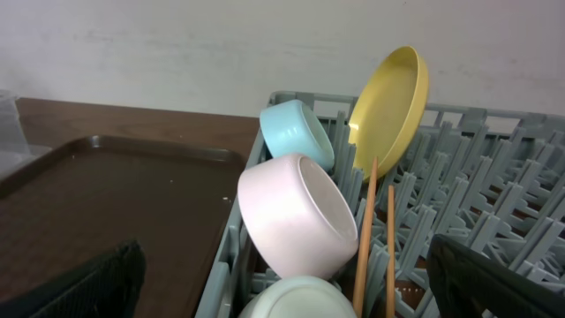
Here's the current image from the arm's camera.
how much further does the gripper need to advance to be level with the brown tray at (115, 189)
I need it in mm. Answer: 255
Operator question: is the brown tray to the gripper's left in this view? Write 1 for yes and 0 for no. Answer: 1
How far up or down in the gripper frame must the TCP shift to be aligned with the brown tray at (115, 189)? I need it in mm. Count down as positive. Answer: 126
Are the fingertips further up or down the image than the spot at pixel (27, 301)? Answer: up
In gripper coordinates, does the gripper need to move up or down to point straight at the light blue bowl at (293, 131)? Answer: down
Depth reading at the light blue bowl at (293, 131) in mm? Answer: 321
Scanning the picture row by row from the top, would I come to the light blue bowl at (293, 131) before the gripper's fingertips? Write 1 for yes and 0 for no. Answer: 1
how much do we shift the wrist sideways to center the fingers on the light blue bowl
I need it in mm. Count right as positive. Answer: 14
